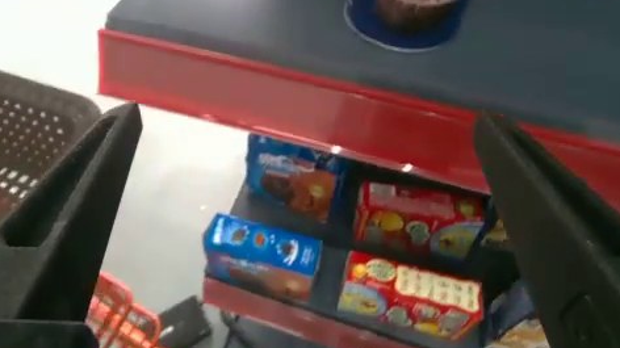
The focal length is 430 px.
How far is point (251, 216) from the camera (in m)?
0.628
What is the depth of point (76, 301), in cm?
8.8
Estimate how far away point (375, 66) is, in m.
0.232
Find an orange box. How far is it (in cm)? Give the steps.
Location: (424, 300)
Edge pixels: (345, 280), (482, 315)
Size in pixels = √((482 - 345)² + (315 - 280)²) = 141 px
Actual size ≈ 15.1 cm
Depth = focal length × actual size / size in pixels = 430 × 15.1 / 141 = 46.0 cm
